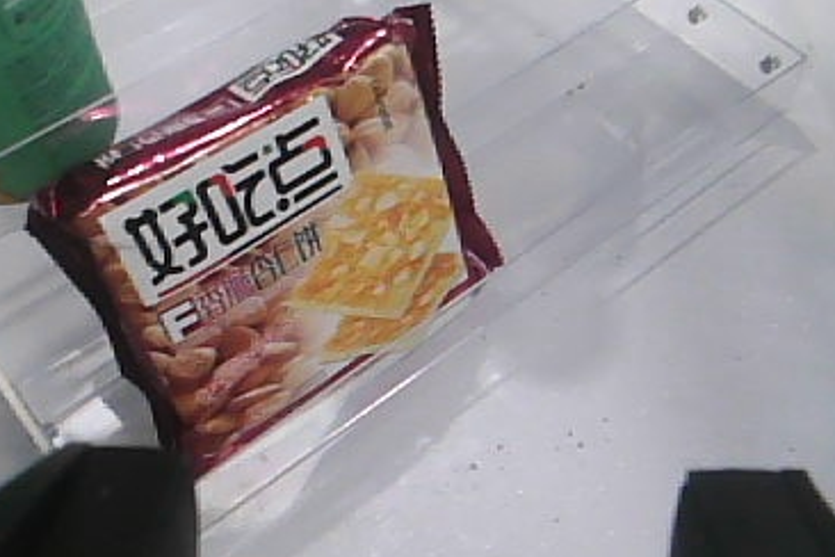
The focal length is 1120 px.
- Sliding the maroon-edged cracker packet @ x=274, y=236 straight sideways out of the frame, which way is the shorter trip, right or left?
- Left.
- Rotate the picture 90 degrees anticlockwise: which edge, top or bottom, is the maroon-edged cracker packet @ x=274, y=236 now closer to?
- Bottom.
